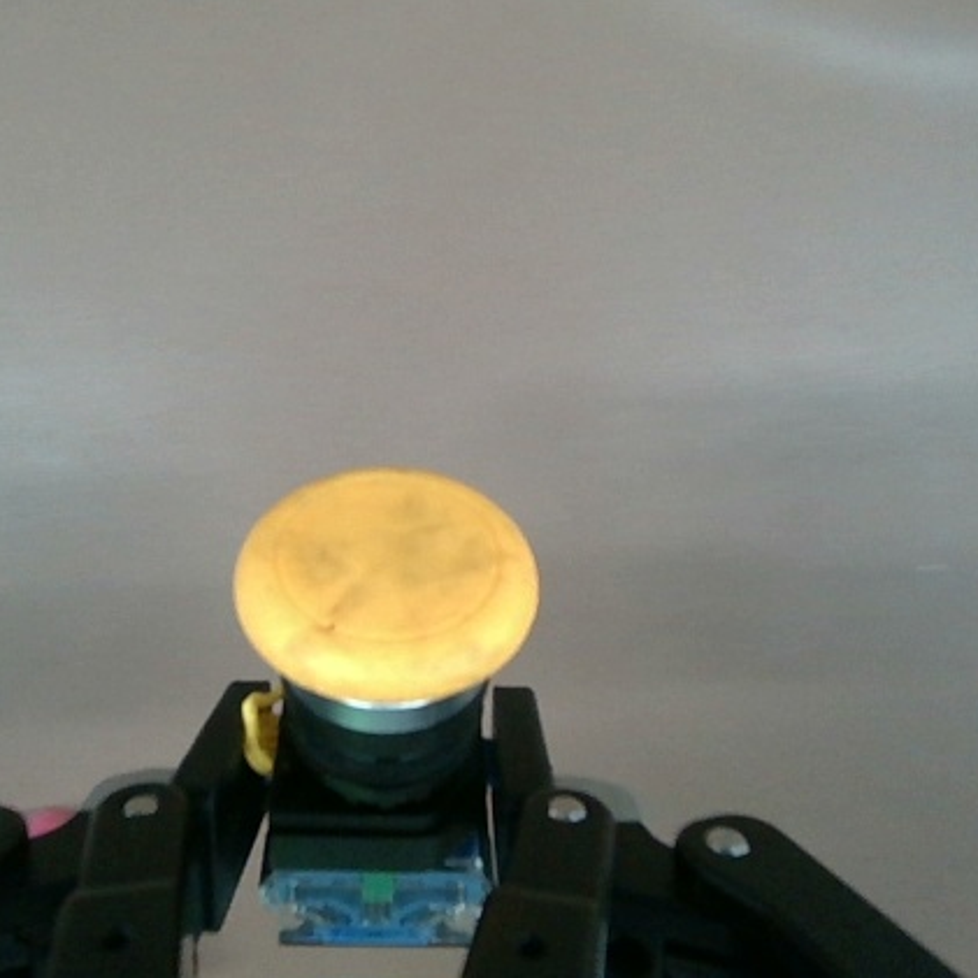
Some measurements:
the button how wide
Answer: 1.4 inches
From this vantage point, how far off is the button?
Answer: 4.3 inches
